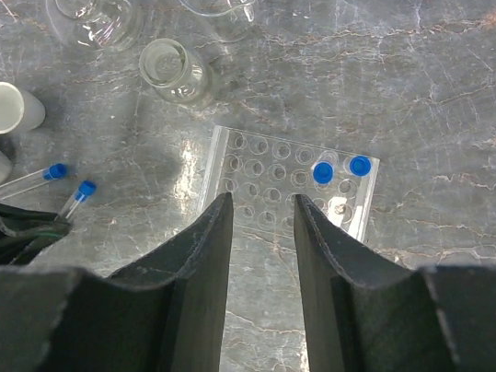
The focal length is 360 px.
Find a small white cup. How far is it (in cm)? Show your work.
Location: (6, 109)
Opposite edges: (10, 84), (10, 132)
Apparent size = 132 - 84 = 48 px
Real size ~ 4.2 cm
Distance from the camera = focal length * real size / apparent size = 360 * 4.2 / 48 = 31.5 cm
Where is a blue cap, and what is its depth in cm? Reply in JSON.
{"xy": [323, 169], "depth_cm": 23.4}
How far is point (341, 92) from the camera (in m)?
0.31
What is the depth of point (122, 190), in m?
0.33
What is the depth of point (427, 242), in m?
0.30
